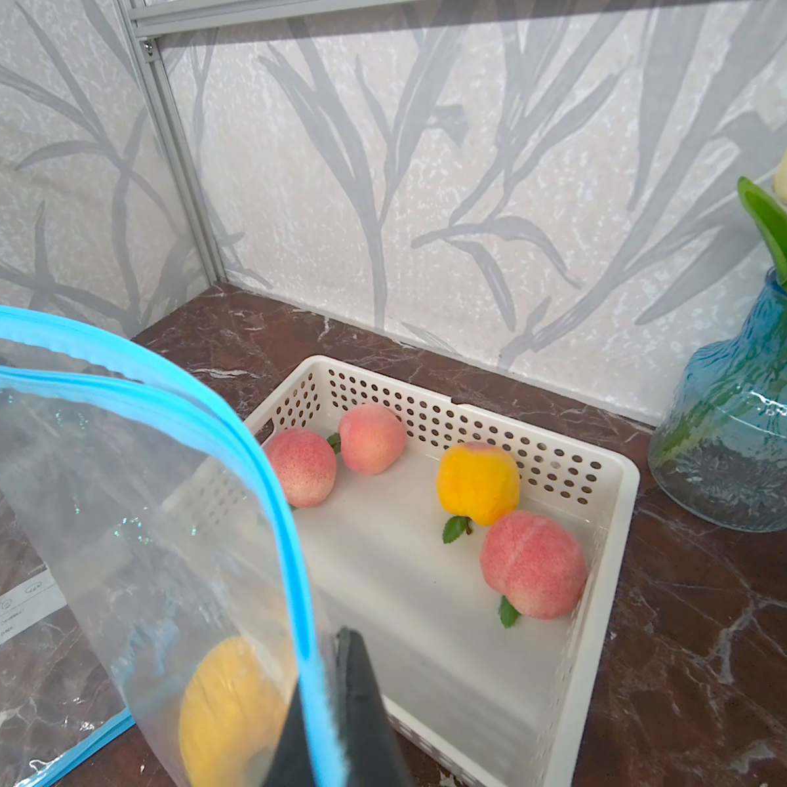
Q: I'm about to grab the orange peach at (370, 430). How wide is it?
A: Approximately 0.071 m.
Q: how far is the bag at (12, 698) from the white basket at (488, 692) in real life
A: Around 0.398 m.
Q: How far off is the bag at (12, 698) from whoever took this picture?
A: About 0.380 m.
